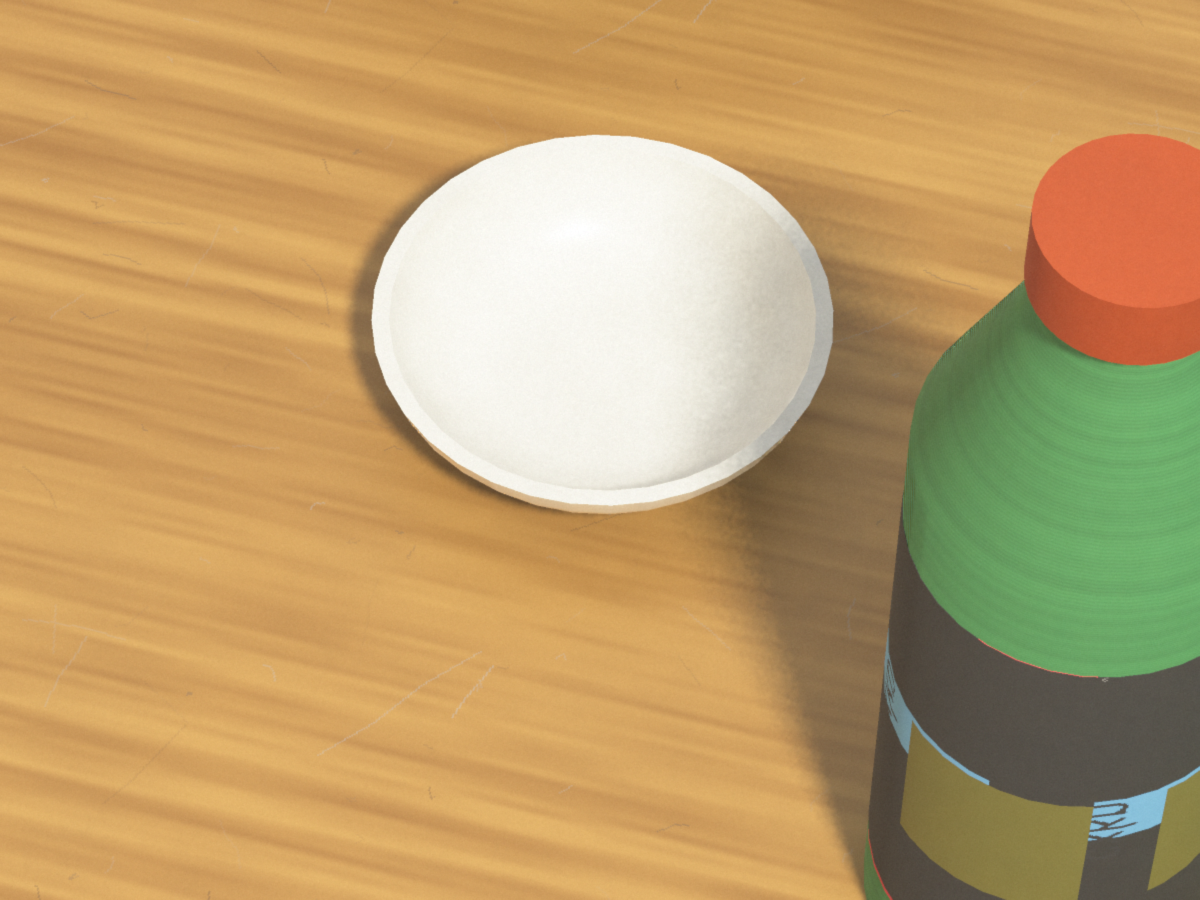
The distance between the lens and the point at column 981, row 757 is 75 centimeters.
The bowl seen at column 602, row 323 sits 89 centimeters from the camera.
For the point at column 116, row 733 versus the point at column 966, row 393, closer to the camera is the point at column 966, row 393.
